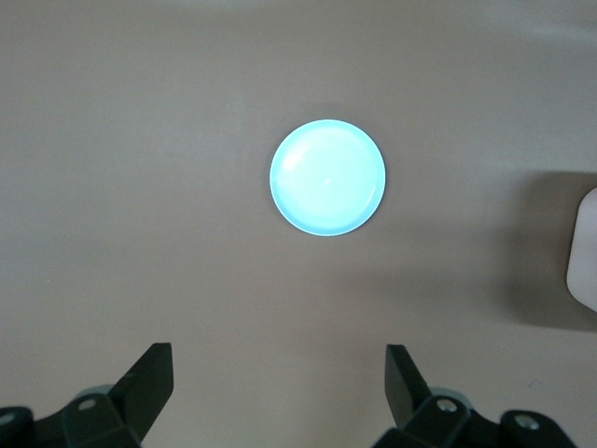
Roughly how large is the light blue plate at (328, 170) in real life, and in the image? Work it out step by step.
True size ≈ 18.6 cm
Edges: (327, 119), (327, 235)
Size in the image = 235 - 119 = 116 px
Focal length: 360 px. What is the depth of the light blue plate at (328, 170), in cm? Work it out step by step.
Depth = focal length * true size / size in the image = 360 * 18.6 / 116 = 57.7 cm
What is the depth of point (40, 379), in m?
0.687
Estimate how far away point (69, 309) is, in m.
0.665
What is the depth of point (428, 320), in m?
0.616
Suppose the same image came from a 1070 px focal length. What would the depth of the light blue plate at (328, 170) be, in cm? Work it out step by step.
Depth = focal length * true size / size in the image = 1070 * 18.6 / 116 = 171.6 cm
